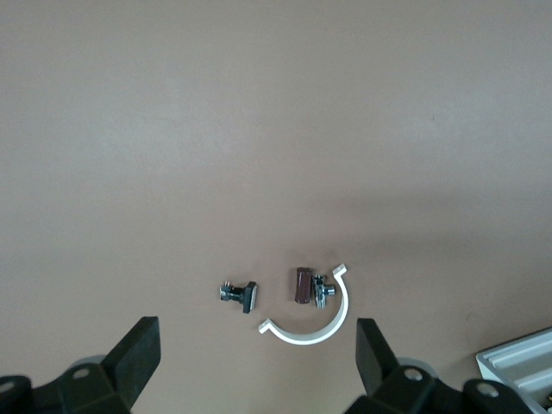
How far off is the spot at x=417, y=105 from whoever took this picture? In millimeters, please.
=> 582 mm
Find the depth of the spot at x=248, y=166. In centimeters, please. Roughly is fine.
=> 59 cm
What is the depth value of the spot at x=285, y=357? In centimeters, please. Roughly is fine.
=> 65 cm
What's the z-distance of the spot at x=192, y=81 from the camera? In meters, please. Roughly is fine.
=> 0.57 m
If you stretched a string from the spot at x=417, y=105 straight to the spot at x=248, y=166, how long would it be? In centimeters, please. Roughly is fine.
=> 31 cm
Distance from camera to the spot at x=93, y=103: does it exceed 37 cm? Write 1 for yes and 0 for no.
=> 1
